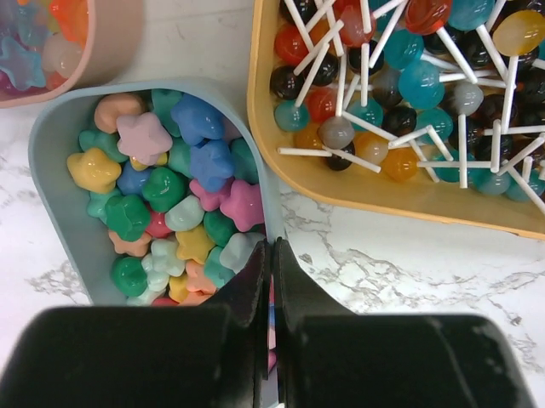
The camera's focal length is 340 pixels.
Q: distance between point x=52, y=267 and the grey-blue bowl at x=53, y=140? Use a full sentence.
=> The actual distance between point x=52, y=267 and the grey-blue bowl at x=53, y=140 is close to 11.8cm.
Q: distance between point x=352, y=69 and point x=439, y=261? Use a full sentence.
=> The actual distance between point x=352, y=69 and point x=439, y=261 is close to 11.6cm.
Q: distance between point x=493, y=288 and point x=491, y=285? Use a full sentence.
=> The actual distance between point x=493, y=288 and point x=491, y=285 is close to 0.3cm.
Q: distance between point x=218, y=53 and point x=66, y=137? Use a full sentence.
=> The actual distance between point x=218, y=53 and point x=66, y=137 is close to 8.0cm.
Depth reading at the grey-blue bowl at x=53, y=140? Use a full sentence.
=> From the viewpoint of this photo, the grey-blue bowl at x=53, y=140 is 14.8cm away.
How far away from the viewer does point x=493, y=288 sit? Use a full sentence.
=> Point x=493, y=288 is at a depth of 18.6cm.
